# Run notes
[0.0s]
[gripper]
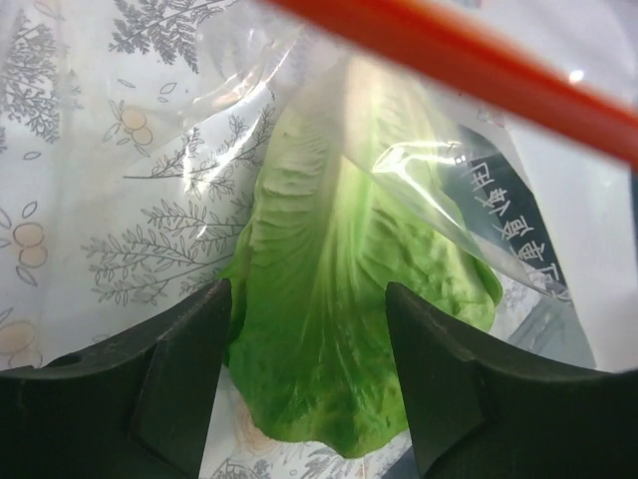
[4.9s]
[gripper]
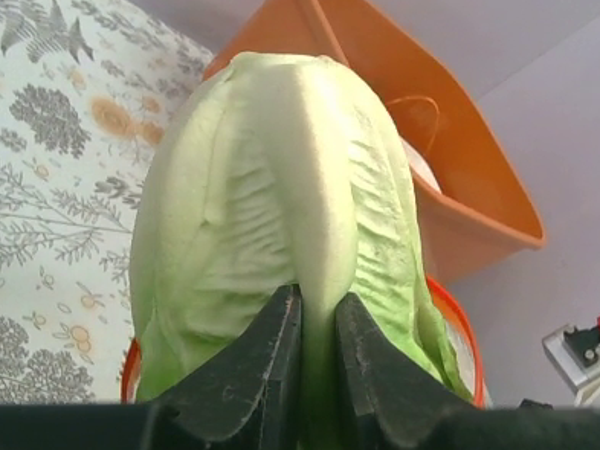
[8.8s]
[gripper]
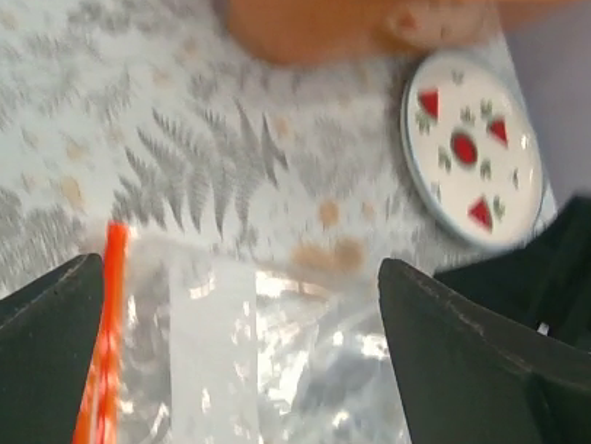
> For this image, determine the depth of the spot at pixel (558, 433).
0.069 metres.
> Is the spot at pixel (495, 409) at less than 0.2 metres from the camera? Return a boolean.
True
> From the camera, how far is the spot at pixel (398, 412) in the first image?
0.149 metres.
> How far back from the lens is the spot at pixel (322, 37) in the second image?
0.458 metres.
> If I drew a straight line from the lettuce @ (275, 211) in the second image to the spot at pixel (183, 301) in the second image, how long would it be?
0.030 metres.
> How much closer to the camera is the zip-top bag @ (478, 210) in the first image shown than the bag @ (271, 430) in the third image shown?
0.224 metres.
